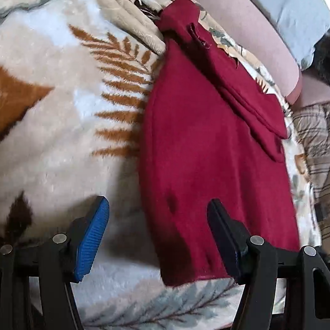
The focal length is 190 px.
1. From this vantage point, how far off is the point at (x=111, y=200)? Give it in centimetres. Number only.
12.0
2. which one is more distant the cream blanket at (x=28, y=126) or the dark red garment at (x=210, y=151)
dark red garment
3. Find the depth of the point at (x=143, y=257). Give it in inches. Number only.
4.8
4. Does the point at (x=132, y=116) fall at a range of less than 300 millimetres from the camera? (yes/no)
Yes
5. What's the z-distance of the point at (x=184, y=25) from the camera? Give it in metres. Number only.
0.215
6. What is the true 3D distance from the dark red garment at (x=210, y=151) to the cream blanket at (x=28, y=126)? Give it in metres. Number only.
0.157
